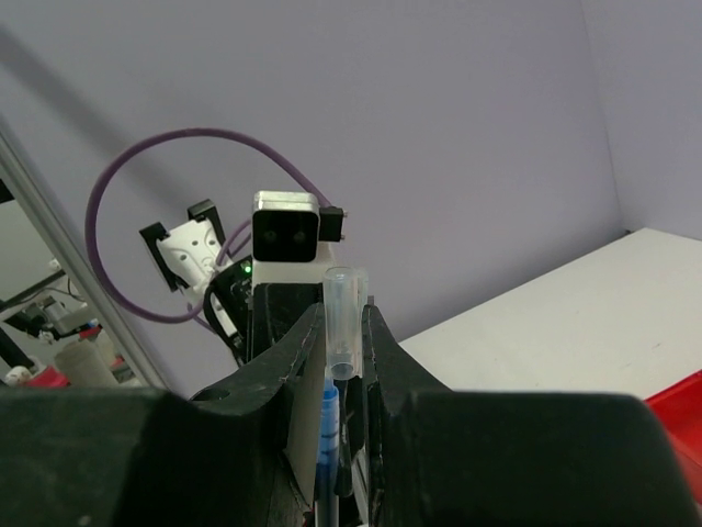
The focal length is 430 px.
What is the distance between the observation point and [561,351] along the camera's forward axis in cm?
65.0

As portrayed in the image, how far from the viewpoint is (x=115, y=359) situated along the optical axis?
1.233 m

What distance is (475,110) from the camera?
80.5 cm

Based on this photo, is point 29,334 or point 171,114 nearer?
point 171,114

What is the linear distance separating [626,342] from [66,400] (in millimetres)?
719

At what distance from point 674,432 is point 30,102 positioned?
951 millimetres

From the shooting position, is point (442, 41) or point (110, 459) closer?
point (110, 459)

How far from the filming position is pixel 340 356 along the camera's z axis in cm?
14.5

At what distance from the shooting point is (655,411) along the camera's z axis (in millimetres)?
464

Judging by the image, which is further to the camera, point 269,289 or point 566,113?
point 566,113

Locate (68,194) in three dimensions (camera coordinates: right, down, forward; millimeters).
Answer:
(-467, -105, 681)

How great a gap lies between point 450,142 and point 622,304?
40.7 centimetres

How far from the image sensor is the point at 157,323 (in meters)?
0.777

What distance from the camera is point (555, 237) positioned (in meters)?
0.916

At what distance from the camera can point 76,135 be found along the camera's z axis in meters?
0.662

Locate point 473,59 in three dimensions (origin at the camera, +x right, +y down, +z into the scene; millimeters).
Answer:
(205, -366, 780)

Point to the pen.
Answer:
(327, 440)

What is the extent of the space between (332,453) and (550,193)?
84.9 centimetres
